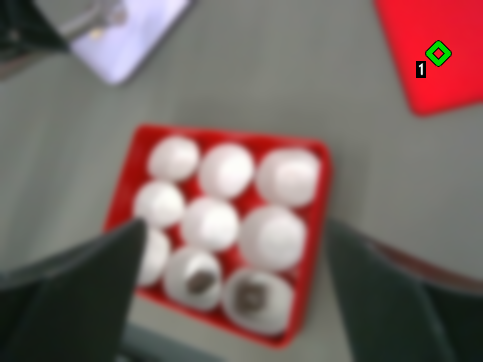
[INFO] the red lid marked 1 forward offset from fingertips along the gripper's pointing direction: 24.1cm.
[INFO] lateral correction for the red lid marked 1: Right.
